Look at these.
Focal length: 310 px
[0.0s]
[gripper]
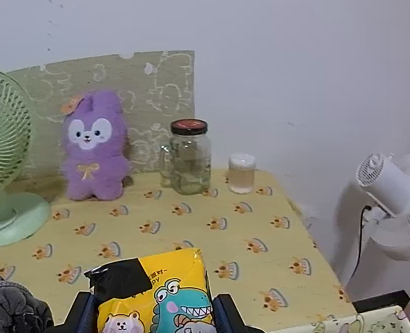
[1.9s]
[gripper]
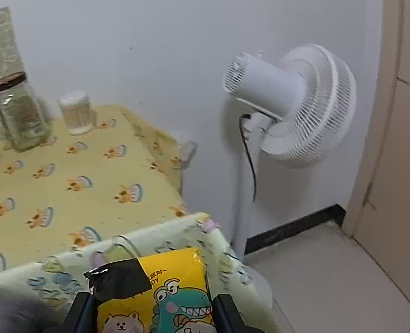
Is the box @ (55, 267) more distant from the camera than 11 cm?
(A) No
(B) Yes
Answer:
(B) Yes
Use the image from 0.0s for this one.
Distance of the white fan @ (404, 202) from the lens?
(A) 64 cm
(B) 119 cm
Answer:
(A) 64 cm
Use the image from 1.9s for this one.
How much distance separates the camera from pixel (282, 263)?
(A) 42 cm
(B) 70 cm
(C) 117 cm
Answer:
(C) 117 cm
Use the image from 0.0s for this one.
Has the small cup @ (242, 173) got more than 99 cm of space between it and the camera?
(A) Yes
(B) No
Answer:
(B) No
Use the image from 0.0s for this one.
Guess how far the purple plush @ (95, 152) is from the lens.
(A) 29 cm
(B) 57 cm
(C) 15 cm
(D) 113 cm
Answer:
(B) 57 cm
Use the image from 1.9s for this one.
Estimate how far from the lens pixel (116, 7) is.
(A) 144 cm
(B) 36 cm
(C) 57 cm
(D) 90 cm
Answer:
(C) 57 cm
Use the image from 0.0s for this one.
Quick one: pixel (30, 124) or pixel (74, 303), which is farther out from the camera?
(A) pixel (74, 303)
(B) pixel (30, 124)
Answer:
(B) pixel (30, 124)
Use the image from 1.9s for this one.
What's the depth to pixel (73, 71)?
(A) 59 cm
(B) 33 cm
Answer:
(A) 59 cm
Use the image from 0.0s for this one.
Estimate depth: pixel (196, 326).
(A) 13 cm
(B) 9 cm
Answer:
(B) 9 cm
